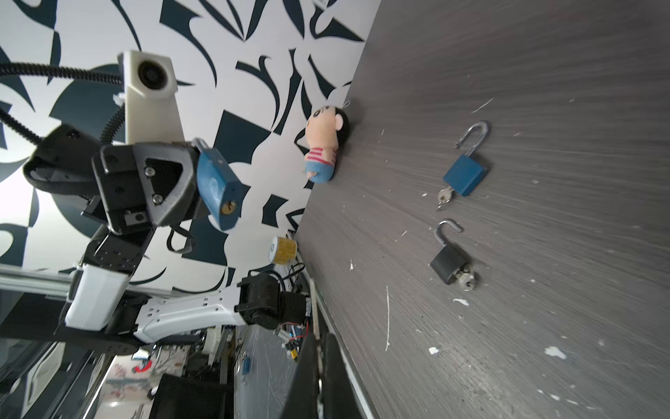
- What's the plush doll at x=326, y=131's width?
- ~84 millimetres
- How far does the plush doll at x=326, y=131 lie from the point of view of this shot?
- ~539 millimetres
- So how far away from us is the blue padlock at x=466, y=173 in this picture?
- ~262 millimetres
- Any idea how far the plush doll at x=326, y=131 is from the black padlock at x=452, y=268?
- ~391 millimetres
